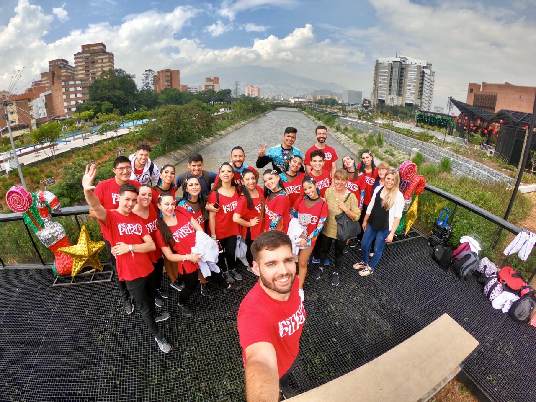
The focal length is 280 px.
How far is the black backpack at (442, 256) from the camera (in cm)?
410.5
